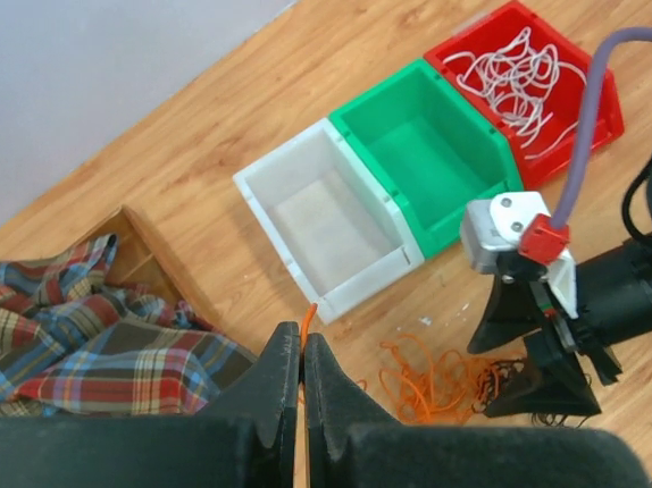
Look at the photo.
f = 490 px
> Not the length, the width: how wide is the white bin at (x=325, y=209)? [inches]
approx. 5 in
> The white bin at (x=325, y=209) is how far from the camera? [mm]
approx. 574 mm
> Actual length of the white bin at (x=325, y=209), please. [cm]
approx. 19 cm
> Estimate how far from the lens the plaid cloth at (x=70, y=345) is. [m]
approx. 0.44 m
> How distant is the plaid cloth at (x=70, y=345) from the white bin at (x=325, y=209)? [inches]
approx. 12 in
